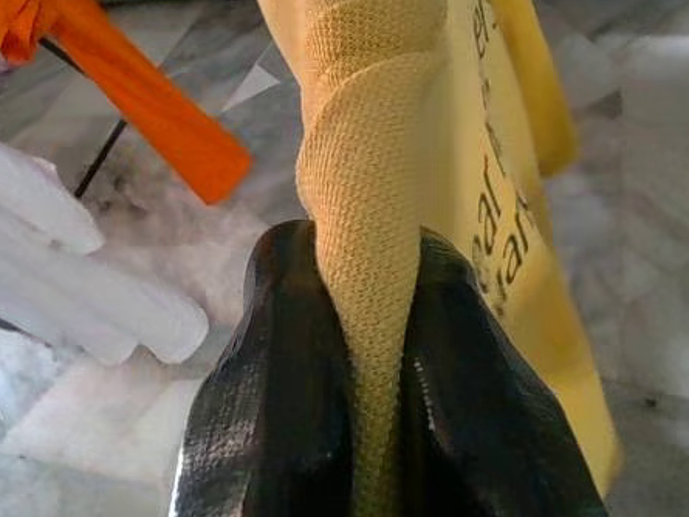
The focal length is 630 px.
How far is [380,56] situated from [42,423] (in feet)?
3.878

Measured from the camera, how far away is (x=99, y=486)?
0.981 metres

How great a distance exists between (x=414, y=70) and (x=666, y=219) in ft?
2.991

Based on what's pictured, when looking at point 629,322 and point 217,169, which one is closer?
point 629,322

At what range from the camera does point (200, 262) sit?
1115mm

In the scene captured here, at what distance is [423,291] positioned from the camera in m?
0.069

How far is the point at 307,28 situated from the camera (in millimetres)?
94

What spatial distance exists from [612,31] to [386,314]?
112.1cm

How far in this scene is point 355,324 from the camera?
67mm

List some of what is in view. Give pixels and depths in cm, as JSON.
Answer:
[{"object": "yellow shirt", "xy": [392, 129], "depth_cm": 7.6}, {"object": "orange shirt", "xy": [44, 6], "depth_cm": 74.0}]

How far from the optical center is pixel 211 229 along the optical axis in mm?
1141

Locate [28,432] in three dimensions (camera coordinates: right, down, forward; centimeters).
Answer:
(-55.6, 30.7, 109.6)

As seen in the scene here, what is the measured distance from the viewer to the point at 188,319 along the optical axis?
0.992m

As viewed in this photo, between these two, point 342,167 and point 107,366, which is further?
point 107,366

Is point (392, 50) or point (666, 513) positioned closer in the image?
point (392, 50)

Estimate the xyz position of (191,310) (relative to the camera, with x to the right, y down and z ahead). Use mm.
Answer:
(-244, 83, 999)

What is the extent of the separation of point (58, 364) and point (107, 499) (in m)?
0.294

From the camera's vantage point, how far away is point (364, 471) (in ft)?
0.213
